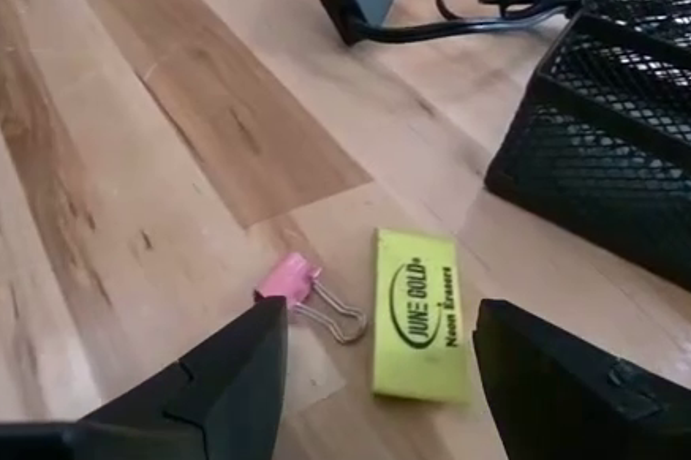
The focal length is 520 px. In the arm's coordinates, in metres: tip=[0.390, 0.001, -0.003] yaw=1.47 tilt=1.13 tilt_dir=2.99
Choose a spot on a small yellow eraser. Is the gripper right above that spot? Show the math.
Small yellow eraser: pixel (421, 359)
Going straight down, the gripper lands at: (386, 325)
Error right in the image ≈ 0.008 m
Error up in the image ≈ -0.008 m
Image right, in the arm's axes = (cos(yaw), sin(yaw)) = (cos(1.47), sin(1.47)) = (0.101, 0.995)
Image up, in the arm's axes = (-sin(yaw), cos(yaw)) = (-0.995, 0.101)
Move = error right × image right + error up × image up = 0.008 × (0.101, 0.995) + (-0.008) × (-0.995, 0.101) = (0.009, 0.007) m
Target = tip + move = (0.390, 0.001) + (0.009, 0.007) = (0.399, 0.008) m
Distance to move = √(0.009² + 0.007²) = 0.011 m
Lined up (within 0.02 m)? 0.011 < 0.02, so yes
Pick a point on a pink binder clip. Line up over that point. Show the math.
Pink binder clip: pixel (291, 282)
Going straight down, the gripper lands at: (386, 325)
Error right in the image ≈ -0.021 m
Error up in the image ≈ 0.013 m
Image right, in the arm's axes = (cos(yaw), sin(yaw)) = (cos(1.47), sin(1.47)) = (0.101, 0.995)
Image up, in the arm's axes = (-sin(yaw), cos(yaw)) = (-0.995, 0.101)
Move = error right × image right + error up × image up = -0.021 × (0.101, 0.995) + 0.013 × (-0.995, 0.101) = (-0.015, -0.020) m
Target = tip + move = (0.390, 0.001) + (-0.015, -0.020) = (0.375, -0.019) m
Distance to move = √((-0.015)² + (-0.020)²) = 0.025 m
Lined up to begin with (within 0.02 m)? 0.025 ≥ 0.02, so no
